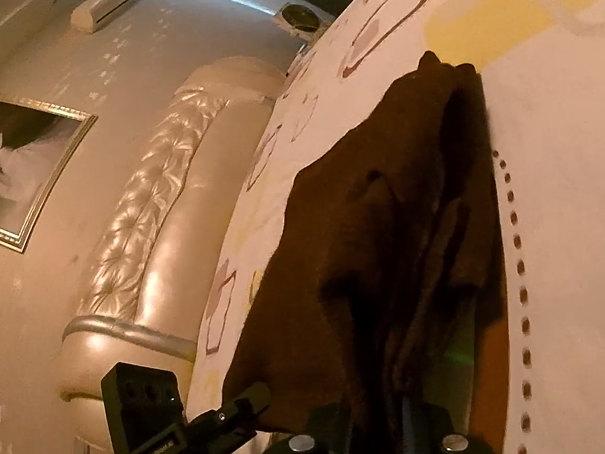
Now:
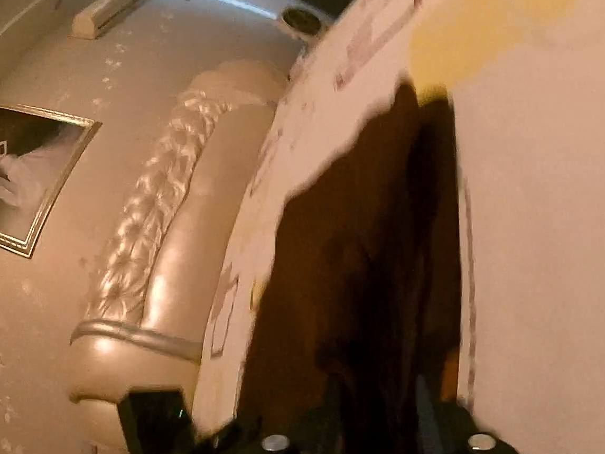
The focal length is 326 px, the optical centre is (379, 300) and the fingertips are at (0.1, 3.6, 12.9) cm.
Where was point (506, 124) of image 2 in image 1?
[543, 105]
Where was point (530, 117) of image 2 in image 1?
[568, 99]
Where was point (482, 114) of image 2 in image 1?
[515, 95]
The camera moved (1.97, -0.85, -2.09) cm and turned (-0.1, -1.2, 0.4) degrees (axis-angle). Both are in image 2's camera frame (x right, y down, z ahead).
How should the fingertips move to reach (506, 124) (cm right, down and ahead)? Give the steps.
In image 1: (543, 105)
Lens distortion: too large to triangulate
Depth by eye ≈ 15.8 cm
Right of the camera ≈ 7.4 cm
Down from the camera ≈ -10.1 cm
From the fingertips = (right, down, depth) - fingertips = (7.4, -10.1, 15.8) - (0.1, 3.6, 12.9) = (7.3, -13.7, 2.9) cm
Is that point where the fingertips would close? no
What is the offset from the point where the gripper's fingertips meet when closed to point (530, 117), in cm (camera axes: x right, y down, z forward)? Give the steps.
In image 1: (568, 99)
Lens distortion: too large to triangulate
Depth by eye ≈ 14.4 cm
Right of the camera ≈ 8.3 cm
Down from the camera ≈ -10.0 cm
From the fingertips = (right, down, depth) - fingertips = (8.3, -10.0, 14.4) - (0.1, 3.6, 12.9) = (8.2, -13.6, 1.5) cm
Is that point where the fingertips would close? no
